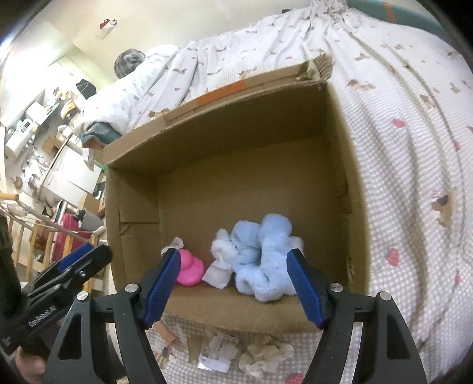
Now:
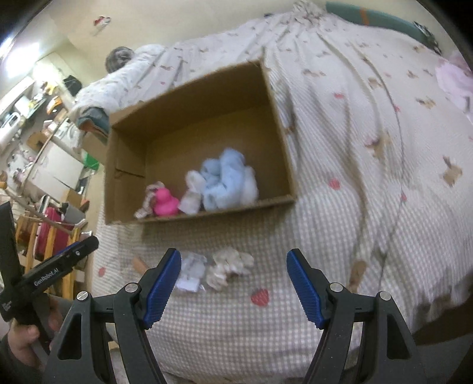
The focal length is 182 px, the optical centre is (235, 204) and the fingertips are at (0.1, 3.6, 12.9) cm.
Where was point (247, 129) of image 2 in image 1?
[293, 173]
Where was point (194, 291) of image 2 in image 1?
[224, 372]
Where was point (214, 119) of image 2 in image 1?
[246, 153]
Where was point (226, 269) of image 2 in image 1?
[262, 369]
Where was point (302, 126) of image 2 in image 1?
[362, 170]
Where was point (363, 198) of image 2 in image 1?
[422, 282]
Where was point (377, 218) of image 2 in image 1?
[430, 311]
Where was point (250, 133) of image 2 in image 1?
[297, 180]
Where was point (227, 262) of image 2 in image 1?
[264, 360]
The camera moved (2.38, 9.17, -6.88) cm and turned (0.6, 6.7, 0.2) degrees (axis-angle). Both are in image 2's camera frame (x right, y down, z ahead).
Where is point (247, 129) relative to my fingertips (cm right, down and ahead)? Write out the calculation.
In image 1: (293, 173)
Lens distortion: too large to triangulate
Depth by eye ≈ 28.5 cm
Right of the camera ≈ 2.0 cm
Down from the camera ≈ -12.6 cm
From the fingertips = (right, down, depth) − fingertips = (2.0, -12.6, 28.5) − (0.1, 3.6, 12.9) = (1.9, -16.2, 15.6) cm
Would closing now pinch that exact spot? no
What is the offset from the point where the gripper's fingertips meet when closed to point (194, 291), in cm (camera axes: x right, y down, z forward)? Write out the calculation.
In image 1: (224, 372)
Lens distortion: too large to triangulate
Depth by eye ≈ 21.6 cm
Right of the camera ≈ -5.3 cm
Down from the camera ≈ 11.4 cm
From the fingertips = (right, down, depth) − fingertips = (-5.3, 11.4, 21.6) − (0.1, 3.6, 12.9) = (-5.4, 7.8, 8.7) cm
Would closing now pinch that exact spot? no
